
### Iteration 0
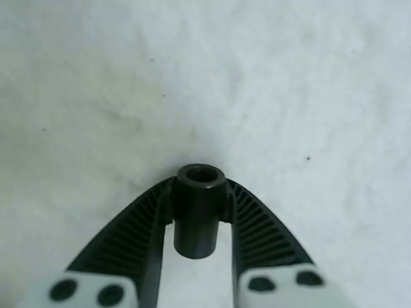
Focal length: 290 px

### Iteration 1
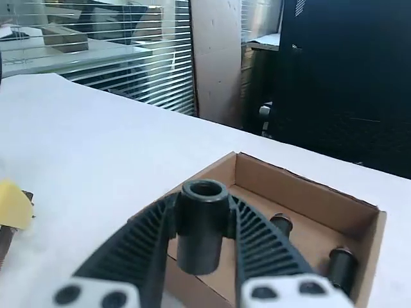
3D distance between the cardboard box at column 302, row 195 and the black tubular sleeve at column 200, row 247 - 0.192 metres
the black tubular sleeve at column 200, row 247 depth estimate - 0.120 metres
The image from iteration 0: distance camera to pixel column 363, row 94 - 0.128 metres
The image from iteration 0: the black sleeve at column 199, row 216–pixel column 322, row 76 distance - 0.079 metres
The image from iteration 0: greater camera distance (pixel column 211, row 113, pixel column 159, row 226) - Pixel column 211, row 113
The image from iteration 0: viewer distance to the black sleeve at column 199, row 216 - 0.118 metres
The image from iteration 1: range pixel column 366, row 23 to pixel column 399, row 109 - 0.191 metres
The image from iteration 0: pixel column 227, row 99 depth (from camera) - 0.123 metres
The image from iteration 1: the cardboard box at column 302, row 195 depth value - 0.287 metres
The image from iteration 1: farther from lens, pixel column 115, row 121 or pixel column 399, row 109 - Pixel column 399, row 109
